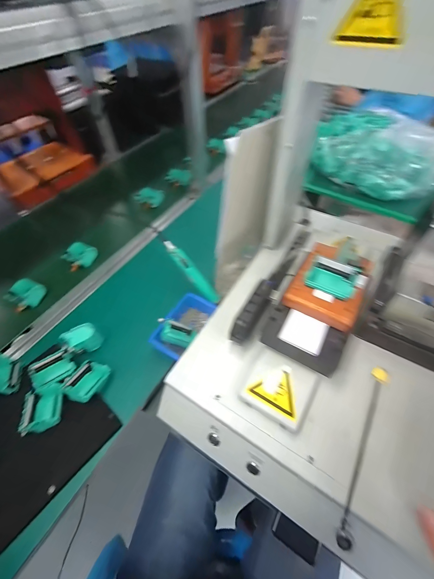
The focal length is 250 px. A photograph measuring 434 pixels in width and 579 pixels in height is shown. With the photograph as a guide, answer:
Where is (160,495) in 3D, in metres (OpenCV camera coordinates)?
(-0.106, 0.386, 0.476)

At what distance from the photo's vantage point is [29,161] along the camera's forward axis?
3.332ft

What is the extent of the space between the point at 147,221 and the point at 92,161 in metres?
0.329

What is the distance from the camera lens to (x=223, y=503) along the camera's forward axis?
919 mm

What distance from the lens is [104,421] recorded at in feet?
1.558

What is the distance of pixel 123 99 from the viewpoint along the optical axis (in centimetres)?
103.6

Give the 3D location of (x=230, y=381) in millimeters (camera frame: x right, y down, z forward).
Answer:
(21, 148, 408)

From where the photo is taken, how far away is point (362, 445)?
34.8cm

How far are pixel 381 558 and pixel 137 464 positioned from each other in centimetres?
50.7

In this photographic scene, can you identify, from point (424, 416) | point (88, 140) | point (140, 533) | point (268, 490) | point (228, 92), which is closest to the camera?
point (424, 416)

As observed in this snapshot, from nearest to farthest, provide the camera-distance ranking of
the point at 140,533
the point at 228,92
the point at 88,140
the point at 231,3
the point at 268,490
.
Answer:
the point at 268,490
the point at 140,533
the point at 231,3
the point at 88,140
the point at 228,92

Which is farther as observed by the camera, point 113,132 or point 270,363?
point 113,132

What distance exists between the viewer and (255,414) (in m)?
0.378

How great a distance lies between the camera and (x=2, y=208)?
2.750ft

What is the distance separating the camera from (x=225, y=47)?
161.9 centimetres

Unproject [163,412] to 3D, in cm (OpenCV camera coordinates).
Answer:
(-9.1, 21.1, 43.3)

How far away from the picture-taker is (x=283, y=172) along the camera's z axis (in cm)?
44.6

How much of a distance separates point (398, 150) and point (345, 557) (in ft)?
3.476

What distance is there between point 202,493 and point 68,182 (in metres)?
1.109

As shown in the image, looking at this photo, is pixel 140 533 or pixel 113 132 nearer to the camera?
pixel 140 533

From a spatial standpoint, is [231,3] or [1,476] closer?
[1,476]

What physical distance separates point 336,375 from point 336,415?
60mm

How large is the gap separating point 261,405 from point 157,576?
13.18 inches
